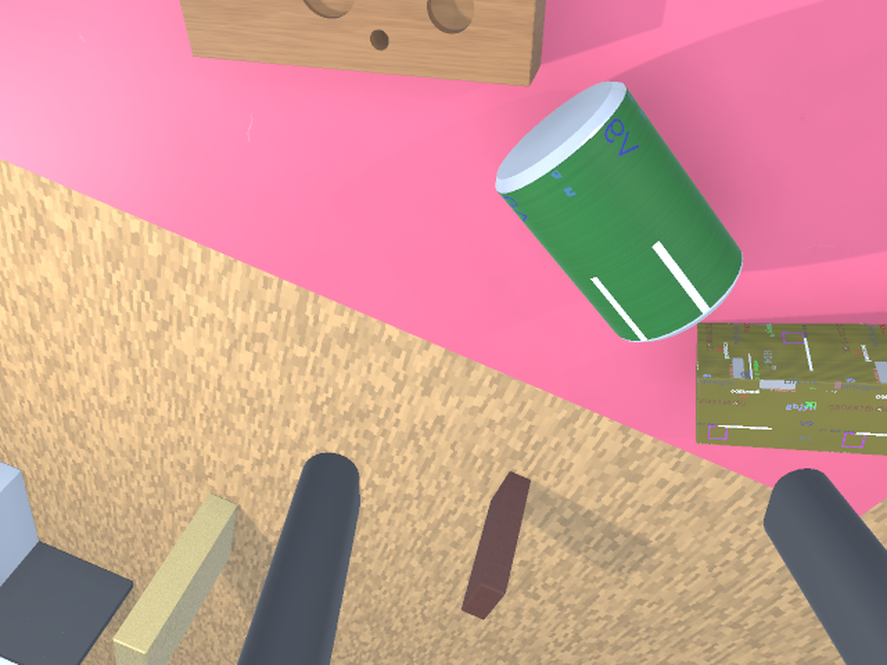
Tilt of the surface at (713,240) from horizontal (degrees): 68°
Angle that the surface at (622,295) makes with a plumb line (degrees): 77°
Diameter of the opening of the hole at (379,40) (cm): 0.9 cm
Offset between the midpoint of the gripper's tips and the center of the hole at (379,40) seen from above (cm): 12.0 cm
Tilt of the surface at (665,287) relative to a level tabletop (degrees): 17°
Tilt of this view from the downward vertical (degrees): 42°
